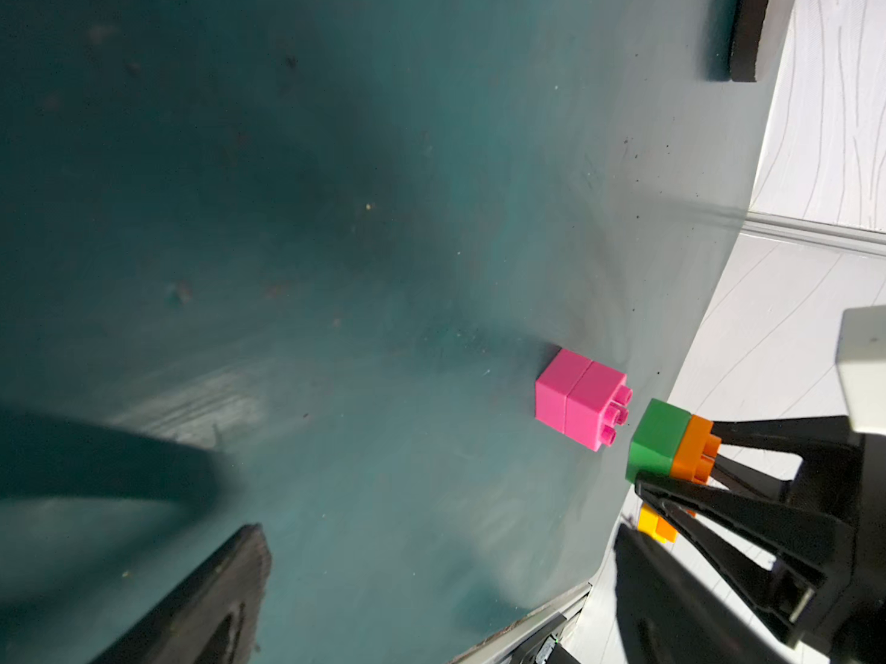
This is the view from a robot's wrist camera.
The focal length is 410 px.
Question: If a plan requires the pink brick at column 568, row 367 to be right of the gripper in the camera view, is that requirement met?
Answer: yes

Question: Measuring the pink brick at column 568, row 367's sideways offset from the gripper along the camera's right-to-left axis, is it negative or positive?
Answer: negative

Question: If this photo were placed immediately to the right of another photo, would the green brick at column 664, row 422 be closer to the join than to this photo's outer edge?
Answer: no

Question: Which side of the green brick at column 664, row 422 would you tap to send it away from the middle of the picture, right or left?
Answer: left

